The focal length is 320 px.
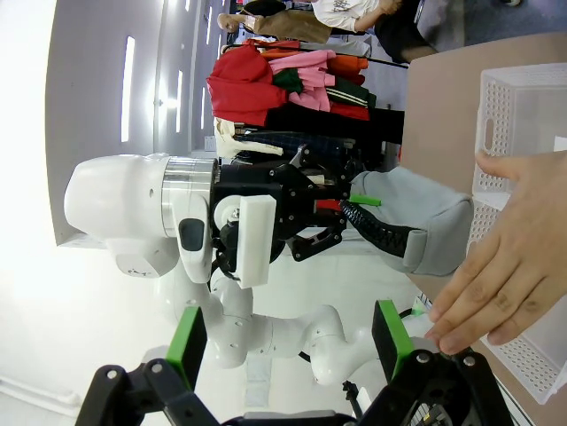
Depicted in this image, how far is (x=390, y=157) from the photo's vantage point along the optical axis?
113.43 inches

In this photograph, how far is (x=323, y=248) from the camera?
35.4cm

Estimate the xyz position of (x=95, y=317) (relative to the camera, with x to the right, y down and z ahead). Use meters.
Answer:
(-1.273, 0.660, 1.837)

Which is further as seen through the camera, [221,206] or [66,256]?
[66,256]

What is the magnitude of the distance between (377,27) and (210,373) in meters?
2.485

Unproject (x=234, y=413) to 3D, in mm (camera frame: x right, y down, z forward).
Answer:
(-385, 1486, 2140)

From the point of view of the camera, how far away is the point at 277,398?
2.080m

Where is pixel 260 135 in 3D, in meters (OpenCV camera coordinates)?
(-0.139, -0.473, 1.780)

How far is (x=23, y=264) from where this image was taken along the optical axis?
1681 mm

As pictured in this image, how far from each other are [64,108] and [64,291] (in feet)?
3.955

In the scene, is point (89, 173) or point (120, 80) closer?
point (89, 173)

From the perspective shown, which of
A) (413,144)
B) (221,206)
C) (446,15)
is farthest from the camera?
(446,15)

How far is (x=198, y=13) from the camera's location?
15.094 ft

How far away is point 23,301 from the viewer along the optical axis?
175.3cm

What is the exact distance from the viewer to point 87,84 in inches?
74.09

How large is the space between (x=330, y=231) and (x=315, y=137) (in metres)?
1.527

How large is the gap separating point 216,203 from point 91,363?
7.921 ft

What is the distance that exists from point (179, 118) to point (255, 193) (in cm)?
456.3

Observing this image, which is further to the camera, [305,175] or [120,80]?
[120,80]

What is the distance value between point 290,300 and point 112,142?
76.87 inches

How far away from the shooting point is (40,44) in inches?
51.89

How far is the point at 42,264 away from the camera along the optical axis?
1703 millimetres

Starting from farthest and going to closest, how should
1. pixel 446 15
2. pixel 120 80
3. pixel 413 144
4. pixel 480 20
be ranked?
pixel 120 80 > pixel 446 15 > pixel 480 20 > pixel 413 144
